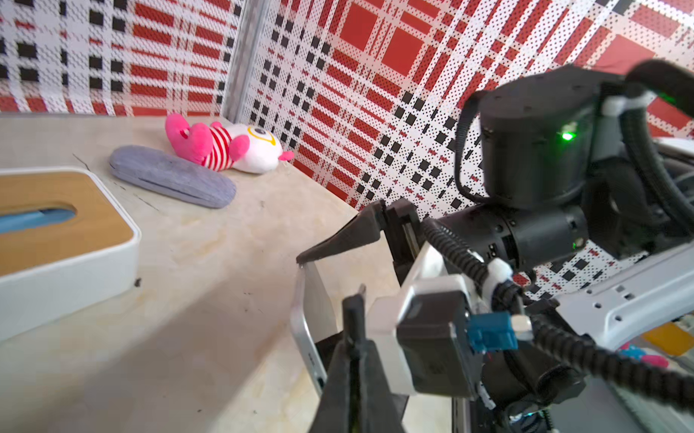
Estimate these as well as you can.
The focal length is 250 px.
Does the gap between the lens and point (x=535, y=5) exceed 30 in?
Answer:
nope
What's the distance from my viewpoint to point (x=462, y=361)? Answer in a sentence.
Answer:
It's 3.8 in away.
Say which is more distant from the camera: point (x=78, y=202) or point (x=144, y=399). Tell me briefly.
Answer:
Point (x=78, y=202).
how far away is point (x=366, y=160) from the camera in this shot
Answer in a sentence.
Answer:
The depth is 25.7 in.
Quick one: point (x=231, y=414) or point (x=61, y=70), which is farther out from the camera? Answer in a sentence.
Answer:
Point (x=61, y=70) is further.
